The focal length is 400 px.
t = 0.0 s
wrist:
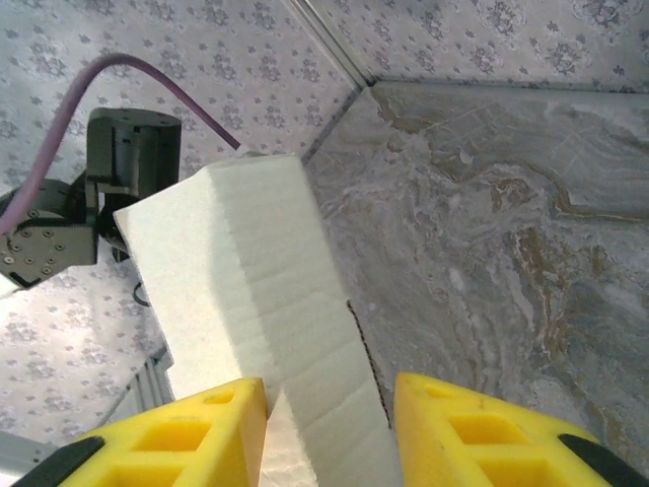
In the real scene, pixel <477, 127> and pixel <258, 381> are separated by fifty-five centimetres, point to point.
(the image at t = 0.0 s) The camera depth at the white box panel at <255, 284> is ten centimetres.
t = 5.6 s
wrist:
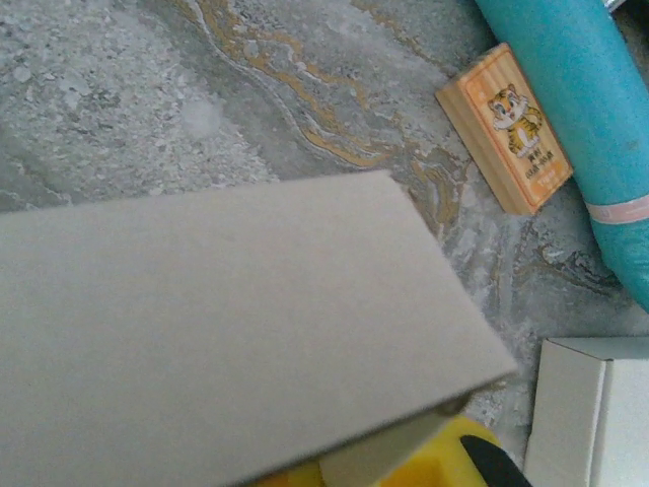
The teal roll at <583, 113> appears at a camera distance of fifteen centimetres.
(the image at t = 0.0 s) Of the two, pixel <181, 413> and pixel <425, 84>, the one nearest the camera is pixel <181, 413>.
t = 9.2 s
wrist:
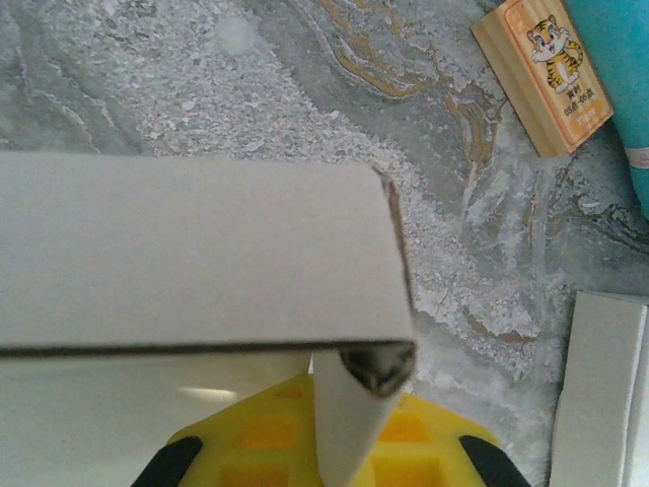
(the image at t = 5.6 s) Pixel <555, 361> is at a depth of seventeen centimetres.
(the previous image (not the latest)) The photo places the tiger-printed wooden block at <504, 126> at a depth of fifteen centimetres.
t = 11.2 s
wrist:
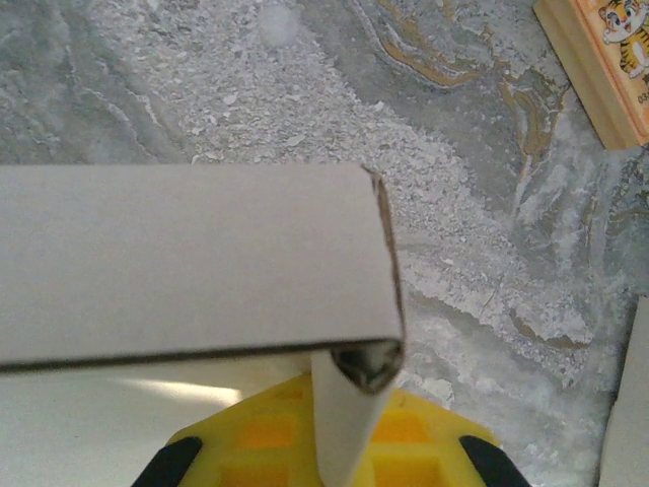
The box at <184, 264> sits four centimetres from the camera.
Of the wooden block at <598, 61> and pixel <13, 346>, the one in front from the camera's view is pixel <13, 346>.
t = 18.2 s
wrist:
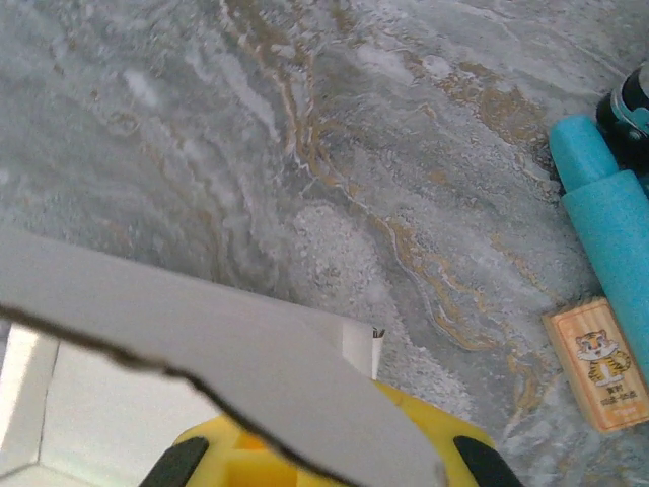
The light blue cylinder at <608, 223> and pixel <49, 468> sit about thirty-five centimetres from each other.
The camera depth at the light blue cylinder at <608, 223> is nineteen centimetres.
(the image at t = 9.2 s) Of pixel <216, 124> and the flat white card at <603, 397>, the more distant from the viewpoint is the flat white card at <603, 397>.
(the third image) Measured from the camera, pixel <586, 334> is sixteen centimetres away.
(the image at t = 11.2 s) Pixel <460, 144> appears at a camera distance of fourteen centimetres.
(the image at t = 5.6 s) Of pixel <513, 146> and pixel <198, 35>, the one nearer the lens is pixel <198, 35>.
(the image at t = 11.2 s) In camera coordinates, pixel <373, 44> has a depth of thirteen centimetres.
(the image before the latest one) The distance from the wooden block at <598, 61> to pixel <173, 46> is thirteen centimetres.
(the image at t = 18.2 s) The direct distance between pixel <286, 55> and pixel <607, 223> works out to twenty centimetres.
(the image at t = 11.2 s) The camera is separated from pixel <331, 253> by four centimetres.
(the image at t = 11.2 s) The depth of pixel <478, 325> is fifteen centimetres.
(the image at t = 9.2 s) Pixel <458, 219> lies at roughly fifteen centimetres from the camera.
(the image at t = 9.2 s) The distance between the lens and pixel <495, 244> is sixteen centimetres.
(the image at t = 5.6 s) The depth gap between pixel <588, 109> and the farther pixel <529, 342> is three centimetres.
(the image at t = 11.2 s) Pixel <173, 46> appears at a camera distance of eleven centimetres.
